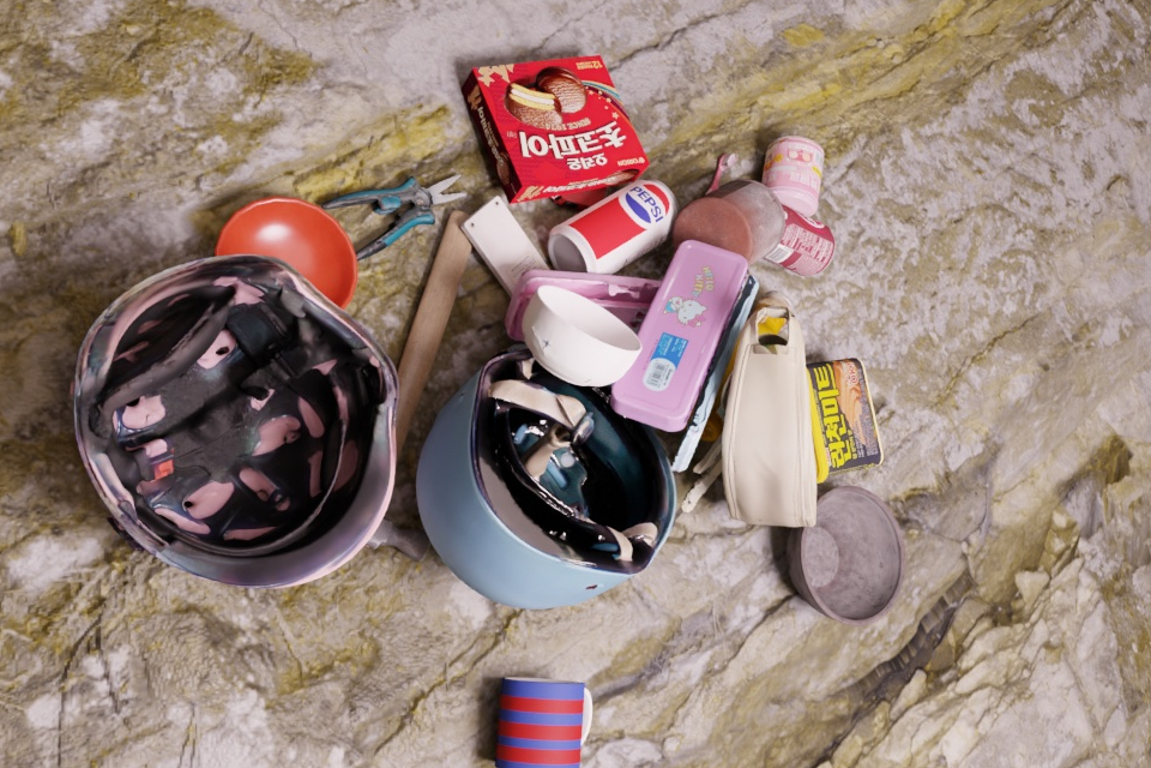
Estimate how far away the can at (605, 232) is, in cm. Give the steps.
Edges: (553, 266), (674, 195)
Physical size ~ 14.3 cm
Apparent size = sqrt((674 - 553)**2 + (266 - 195)**2) = 140 px
Focal length ~ 1100 px
Distance = focal length * physical size / apparent size = 1100 * 14.3 / 140 = 112.4 cm
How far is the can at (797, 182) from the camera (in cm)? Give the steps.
Edges: (802, 136), (802, 215)
Physical size ~ 9.0 cm
Apparent size = 215 - 136 = 79 px
Distance = focal length * physical size / apparent size = 1100 * 9.0 / 79 = 125.3 cm
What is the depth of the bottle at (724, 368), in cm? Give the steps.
Edges: (766, 291), (691, 445)
Physical size ~ 18.4 cm
Apparent size = sqrt((766 - 691)**2 + (445 - 291)**2) = 171 px
Distance = focal length * physical size / apparent size = 1100 * 18.4 / 171 = 118.4 cm
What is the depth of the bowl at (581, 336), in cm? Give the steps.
Edges: (525, 309), (628, 371)
Physical size ~ 10.3 cm
Apparent size = sqrt((628 - 525)**2 + (371 - 309)**2) = 120 px
Distance = focal length * physical size / apparent size = 1100 * 10.3 / 120 = 94.4 cm
